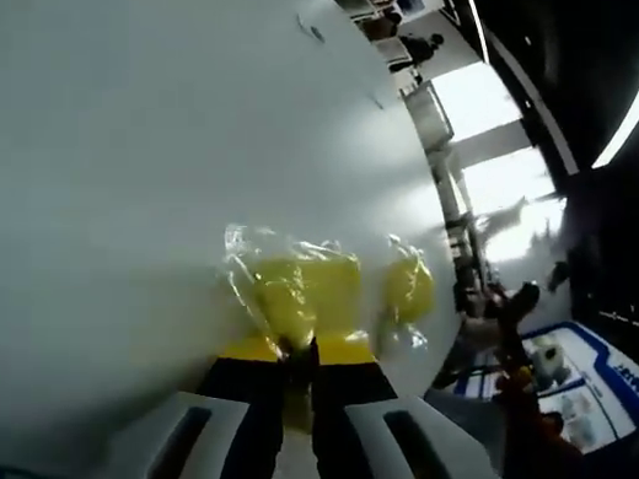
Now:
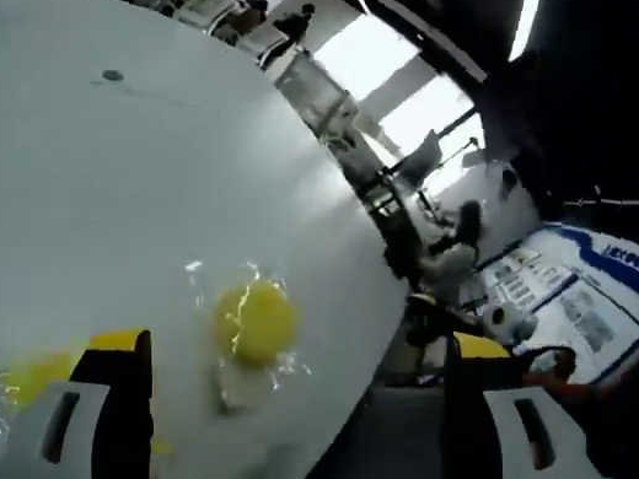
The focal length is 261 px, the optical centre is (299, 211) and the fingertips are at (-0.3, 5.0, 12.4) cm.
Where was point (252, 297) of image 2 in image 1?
[420, 269]
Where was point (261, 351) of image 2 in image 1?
[418, 311]
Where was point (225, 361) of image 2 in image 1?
[398, 309]
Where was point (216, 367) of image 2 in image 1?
[386, 314]
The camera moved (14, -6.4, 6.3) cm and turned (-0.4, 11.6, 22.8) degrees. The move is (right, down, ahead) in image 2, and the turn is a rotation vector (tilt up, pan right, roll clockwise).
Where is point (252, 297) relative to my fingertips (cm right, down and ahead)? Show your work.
In image 1: (420, 269)
Lens distortion: too large to triangulate
Depth by eye ≈ 23.0 cm
Right of the camera ≈ -4.4 cm
Down from the camera ≈ 8.0 cm
Offset = (right, down, depth) - fingertips = (-4.4, 8.0, 23.0) - (-0.3, 5.0, 12.4) = (-4.1, 3.0, 10.6) cm
If I closed now, would that point be between the fingertips? no
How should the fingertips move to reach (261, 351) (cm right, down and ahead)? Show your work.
In image 1: (418, 311)
Lens distortion: too large to triangulate
Depth by eye ≈ 20.6 cm
Right of the camera ≈ -3.4 cm
Down from the camera ≈ 12.5 cm
Offset = (right, down, depth) - fingertips = (-3.4, 12.5, 20.6) - (-0.3, 5.0, 12.4) = (-3.1, 7.5, 8.2) cm
If I closed now, would that point be between the fingertips? no
